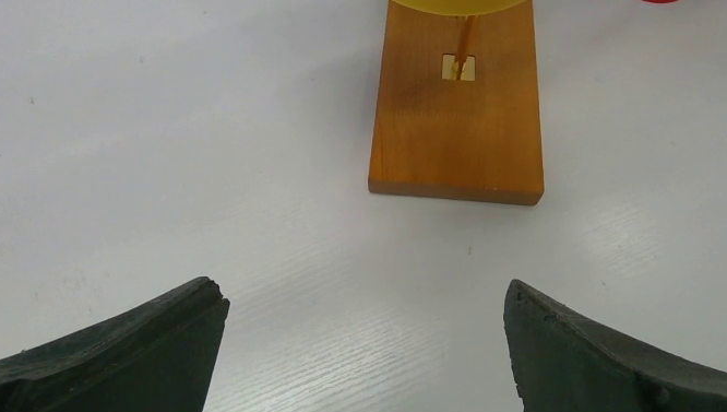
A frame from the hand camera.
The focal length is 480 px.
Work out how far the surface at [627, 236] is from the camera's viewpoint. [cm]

It's 32.3 centimetres away.

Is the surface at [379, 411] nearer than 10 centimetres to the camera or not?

No.

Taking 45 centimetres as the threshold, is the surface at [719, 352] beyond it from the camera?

No.

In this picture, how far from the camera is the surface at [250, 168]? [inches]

Close to 14.1 inches.

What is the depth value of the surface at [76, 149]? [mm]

That's 370 millimetres.

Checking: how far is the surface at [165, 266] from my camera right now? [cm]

Looks like 32.5 centimetres.

